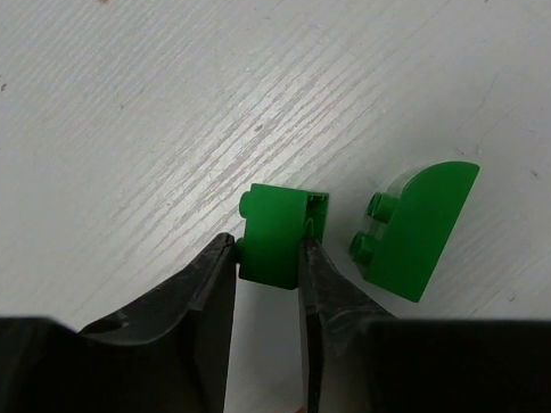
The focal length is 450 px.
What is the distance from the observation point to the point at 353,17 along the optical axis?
0.548 feet

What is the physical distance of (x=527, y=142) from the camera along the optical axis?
0.16 metres

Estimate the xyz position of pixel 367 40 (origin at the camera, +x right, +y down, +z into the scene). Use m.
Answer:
(0.035, -0.063, 0.167)

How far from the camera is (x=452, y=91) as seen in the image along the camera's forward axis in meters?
0.17

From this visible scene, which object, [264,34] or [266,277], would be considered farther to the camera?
[264,34]

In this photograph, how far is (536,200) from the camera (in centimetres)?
16.4

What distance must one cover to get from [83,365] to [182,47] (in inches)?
5.96

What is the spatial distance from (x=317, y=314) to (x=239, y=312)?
0.319ft

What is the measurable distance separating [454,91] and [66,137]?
152 mm

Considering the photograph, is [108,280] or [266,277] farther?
[108,280]

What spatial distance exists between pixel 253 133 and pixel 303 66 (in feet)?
0.10

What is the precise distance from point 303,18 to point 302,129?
0.138 feet

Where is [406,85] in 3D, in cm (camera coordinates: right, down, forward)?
(5.0, -4.6, 16.6)

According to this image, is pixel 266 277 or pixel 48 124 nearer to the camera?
pixel 266 277

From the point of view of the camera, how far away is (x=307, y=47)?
0.17 metres

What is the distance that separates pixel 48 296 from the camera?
0.18 metres

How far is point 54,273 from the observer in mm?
181

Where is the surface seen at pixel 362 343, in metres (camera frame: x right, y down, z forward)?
(0.008, 0.012, 0.041)

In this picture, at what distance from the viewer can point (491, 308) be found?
0.17 metres

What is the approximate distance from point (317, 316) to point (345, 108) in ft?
0.34

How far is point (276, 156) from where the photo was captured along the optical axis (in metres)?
0.17
